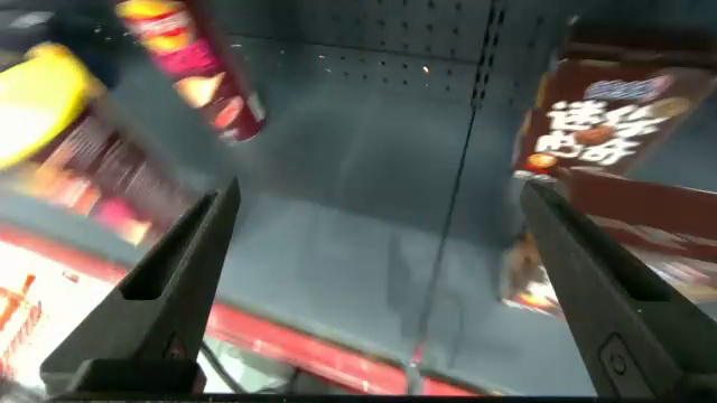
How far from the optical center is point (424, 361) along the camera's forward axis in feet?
0.97

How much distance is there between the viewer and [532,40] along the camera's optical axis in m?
0.30

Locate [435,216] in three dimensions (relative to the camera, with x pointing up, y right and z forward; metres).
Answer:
(-0.015, 0.075, 0.356)

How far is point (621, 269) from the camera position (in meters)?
0.09

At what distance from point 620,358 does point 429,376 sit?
0.788ft

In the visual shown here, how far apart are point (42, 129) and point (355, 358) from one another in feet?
0.88

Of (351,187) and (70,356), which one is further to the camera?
(351,187)

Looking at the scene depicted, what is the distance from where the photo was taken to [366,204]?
0.37 m

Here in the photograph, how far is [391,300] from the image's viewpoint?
321mm

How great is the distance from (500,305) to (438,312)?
5.1cm

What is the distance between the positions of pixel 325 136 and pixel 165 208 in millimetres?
188

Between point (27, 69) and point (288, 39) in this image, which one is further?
point (288, 39)

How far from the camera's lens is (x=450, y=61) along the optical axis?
342 mm

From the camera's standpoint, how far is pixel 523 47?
305mm

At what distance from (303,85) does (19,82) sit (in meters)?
0.28

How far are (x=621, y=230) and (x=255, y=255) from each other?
0.30 m

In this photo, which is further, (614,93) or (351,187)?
(351,187)

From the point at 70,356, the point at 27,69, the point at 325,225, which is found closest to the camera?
the point at 70,356

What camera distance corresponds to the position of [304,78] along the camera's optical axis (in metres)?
0.44

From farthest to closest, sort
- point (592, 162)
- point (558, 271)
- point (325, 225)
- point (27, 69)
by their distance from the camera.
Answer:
point (325, 225)
point (592, 162)
point (27, 69)
point (558, 271)

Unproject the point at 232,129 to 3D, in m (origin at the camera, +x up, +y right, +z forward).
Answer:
(0.081, -0.140, 0.412)

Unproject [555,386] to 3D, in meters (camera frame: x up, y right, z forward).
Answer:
(-0.134, 0.143, 0.265)

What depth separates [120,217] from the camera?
274mm
